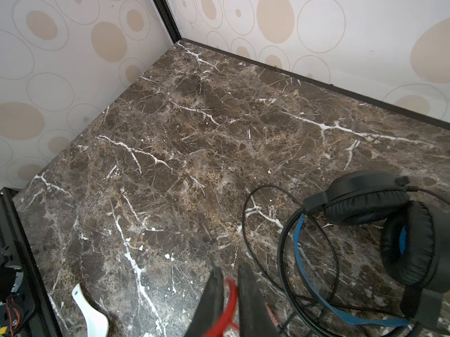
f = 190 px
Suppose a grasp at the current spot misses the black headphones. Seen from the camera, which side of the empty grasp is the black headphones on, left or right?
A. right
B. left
A. right
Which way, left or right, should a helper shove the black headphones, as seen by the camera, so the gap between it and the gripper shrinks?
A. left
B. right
A. left
